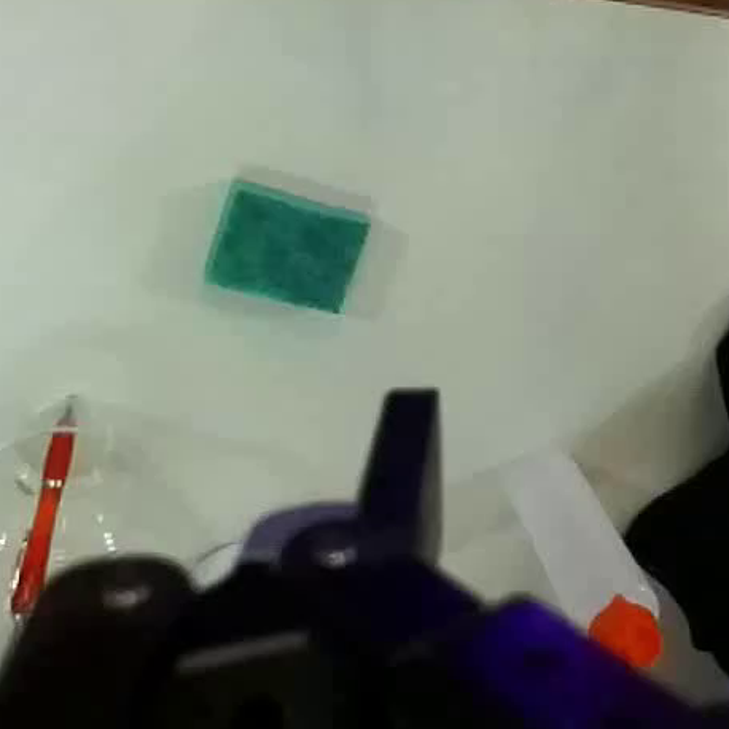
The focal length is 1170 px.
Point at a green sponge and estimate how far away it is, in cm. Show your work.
Position in the image: (287, 245)
Endpoints: (217, 229), (356, 269)
Size in pixels = √((356 − 217)² + (269 − 229)²) = 145 px
True size ≈ 8.3 cm
Depth = focal length × true size / size in pixels = 1170 × 8.3 / 145 = 67.0 cm
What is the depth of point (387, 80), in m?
0.67
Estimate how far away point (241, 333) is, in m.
0.70
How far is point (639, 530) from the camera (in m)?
0.86
